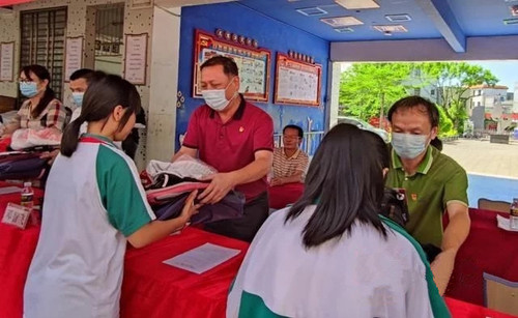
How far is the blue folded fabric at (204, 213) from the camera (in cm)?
167.7
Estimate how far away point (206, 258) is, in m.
1.578
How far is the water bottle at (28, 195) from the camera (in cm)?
192.9
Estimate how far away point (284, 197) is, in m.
3.691
